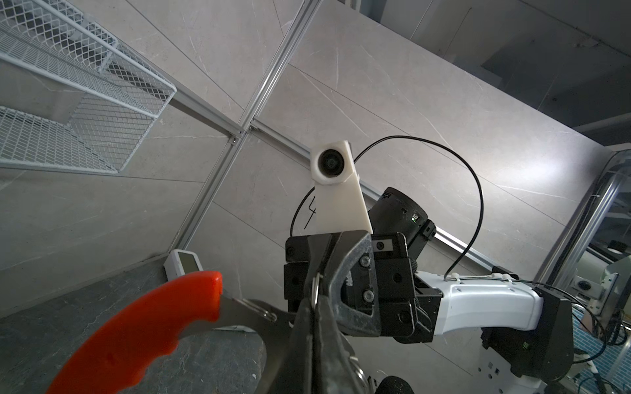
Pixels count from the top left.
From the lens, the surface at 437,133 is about 70 centimetres away.
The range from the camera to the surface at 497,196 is 68 centimetres.
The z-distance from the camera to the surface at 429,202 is 69 centimetres.
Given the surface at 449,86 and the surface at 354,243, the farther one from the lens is the surface at 449,86.
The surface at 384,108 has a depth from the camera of 71 centimetres.
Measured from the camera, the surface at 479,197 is 68 centimetres away.
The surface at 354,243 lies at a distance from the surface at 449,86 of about 76 centimetres.
